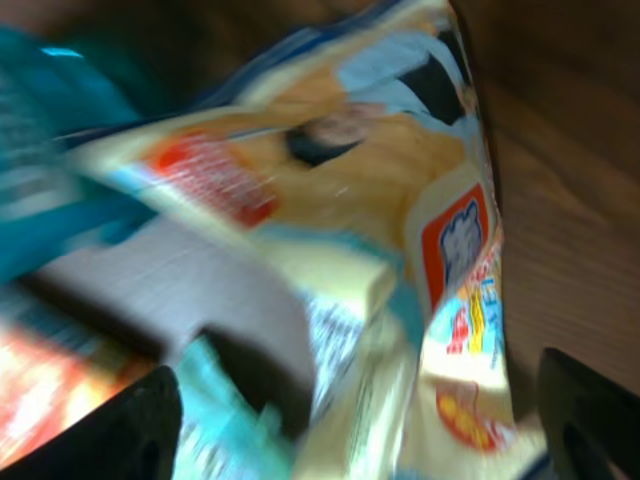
Q1. Camera distance of the crumpled snack bag seen at (364, 200)?
A1. Somewhere near 10.2 cm.

Q2. How much should the hand move up or down, in its own frame, to line up with the crumpled snack bag seen at (364, 200)?
A2. 3.7 cm up relative to the gripper axis.

Q3. How far do I need to slide sideways to line up with the crumpled snack bag seen at (364, 200)?
A3. 0.4 cm right, roughly.

